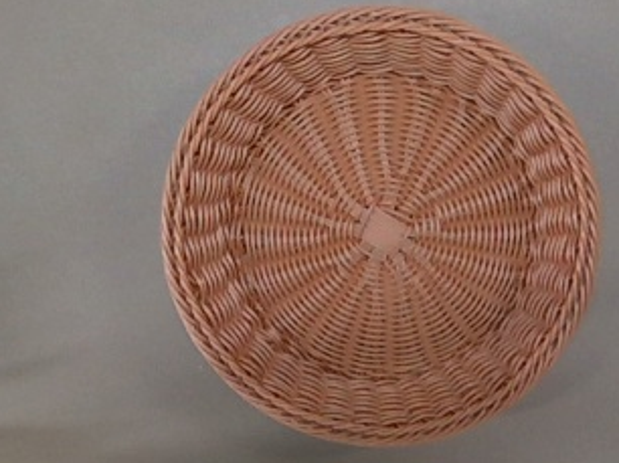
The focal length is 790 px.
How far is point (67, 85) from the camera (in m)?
0.555
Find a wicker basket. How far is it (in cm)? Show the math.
Location: (383, 209)
Edge pixels: (162, 226), (597, 226)
Apparent size = 597 - 162 = 435 px
Physical size ≈ 28.9 cm
Distance from the camera = focal length * physical size / apparent size = 790 * 28.9 / 435 = 52.5 cm
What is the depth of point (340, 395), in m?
0.572
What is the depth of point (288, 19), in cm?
54.6
